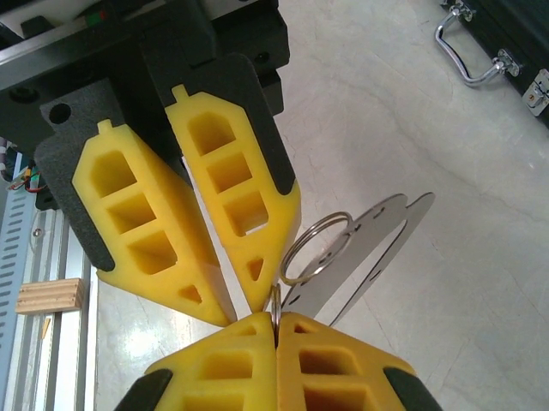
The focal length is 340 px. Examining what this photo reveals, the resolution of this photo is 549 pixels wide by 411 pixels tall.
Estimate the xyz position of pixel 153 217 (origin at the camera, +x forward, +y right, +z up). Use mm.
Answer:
(97, -34, -3)

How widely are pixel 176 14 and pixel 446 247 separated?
299 mm

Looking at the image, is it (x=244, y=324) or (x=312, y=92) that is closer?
(x=244, y=324)

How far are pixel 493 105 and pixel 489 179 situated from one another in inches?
3.72

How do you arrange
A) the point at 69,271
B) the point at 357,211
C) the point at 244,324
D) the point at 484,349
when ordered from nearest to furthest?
the point at 244,324 → the point at 484,349 → the point at 357,211 → the point at 69,271

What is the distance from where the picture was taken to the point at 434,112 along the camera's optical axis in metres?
0.372

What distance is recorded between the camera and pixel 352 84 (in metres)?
0.409

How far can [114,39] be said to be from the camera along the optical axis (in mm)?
89

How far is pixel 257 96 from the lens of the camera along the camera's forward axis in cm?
8.9

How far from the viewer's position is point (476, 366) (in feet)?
0.860

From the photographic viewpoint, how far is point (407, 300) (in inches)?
11.49

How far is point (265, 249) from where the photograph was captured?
0.298ft

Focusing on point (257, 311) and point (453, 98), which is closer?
point (257, 311)

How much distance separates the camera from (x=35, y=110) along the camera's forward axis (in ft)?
0.313

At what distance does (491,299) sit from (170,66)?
12.17 inches

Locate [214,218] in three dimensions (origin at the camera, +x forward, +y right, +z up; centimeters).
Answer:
(9.0, -1.5, -0.3)

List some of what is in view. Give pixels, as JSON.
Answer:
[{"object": "perforated metal plate", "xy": [386, 231]}, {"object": "keyring", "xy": [331, 215]}]

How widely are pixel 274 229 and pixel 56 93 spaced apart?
2.83 inches
